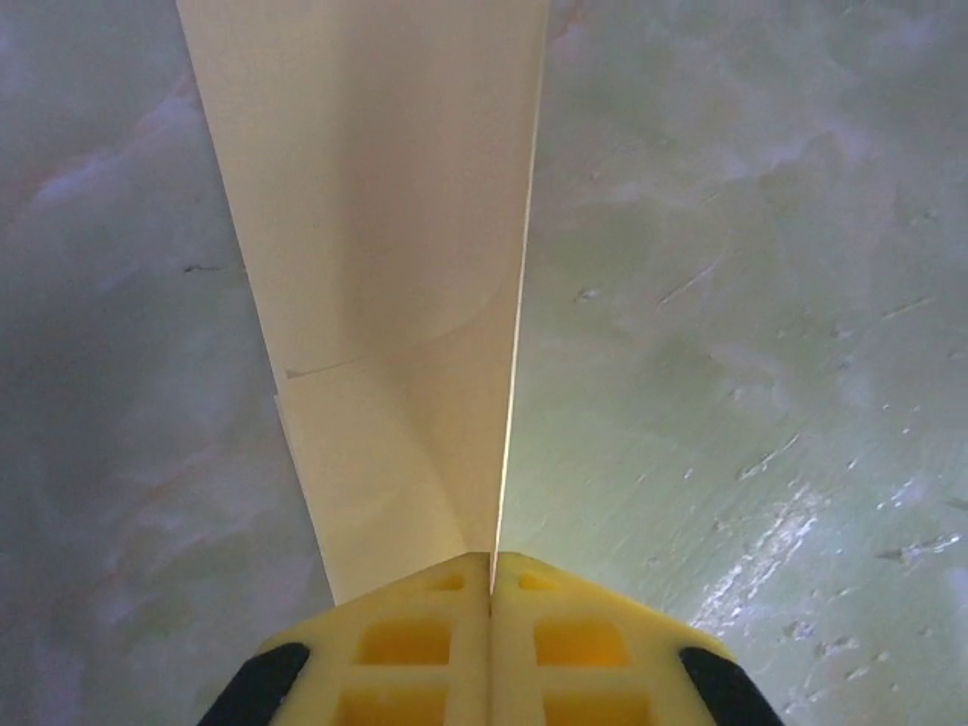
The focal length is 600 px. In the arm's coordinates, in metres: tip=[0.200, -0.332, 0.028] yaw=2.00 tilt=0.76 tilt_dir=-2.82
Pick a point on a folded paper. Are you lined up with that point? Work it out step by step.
Folded paper: at (394, 227)
Where the gripper would land, going straight down: (483, 543)
Gap right in the image ~ -0.019 m
Gap up in the image ~ 0.062 m
Image right, in the arm's axes = (cos(yaw), sin(yaw)) = (cos(2.00), sin(2.00)) = (-0.416, 0.909)
Image up, in the arm's axes = (-sin(yaw), cos(yaw)) = (-0.909, -0.416)
Move = gap right * image right + gap up * image up = -0.019 * (-0.416, 0.909) + 0.062 * (-0.909, -0.416) = (-0.048, -0.043) m
New position = tip + move = (0.200, -0.332) + (-0.048, -0.043) = (0.152, -0.375) m
Length of the move = sqrt((-0.048)**2 + (-0.043)**2) = 0.064 m
Lined up (within 0.02 m)? 0.064 >= 0.02, so no
